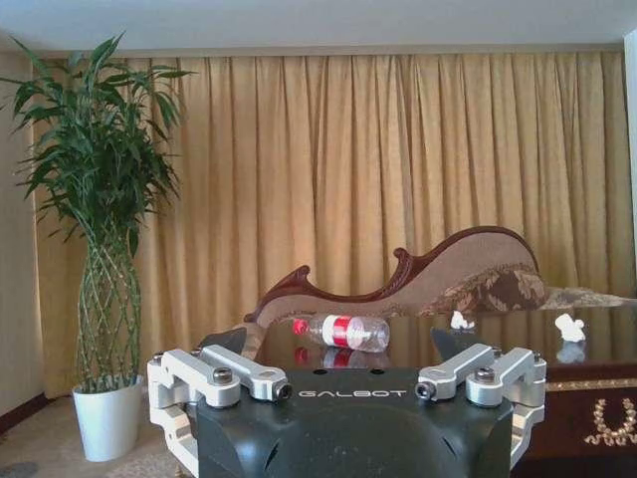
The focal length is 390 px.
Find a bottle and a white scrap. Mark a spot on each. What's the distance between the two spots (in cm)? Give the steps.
Bottle: pixel (365, 334), depth ≈ 72.2 cm
White scrap: pixel (571, 328), depth ≈ 74.2 cm
Gap across the image ≈ 39.6 cm
Depth gap = 74.2 - 72.2 = 2.0 cm
Distance = √(gap across the image² + depth gap²) = √(39.6² + 2.0²) = 39.7 cm
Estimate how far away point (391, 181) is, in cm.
278.1
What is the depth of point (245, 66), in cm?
275.1
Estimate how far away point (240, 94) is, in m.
2.748
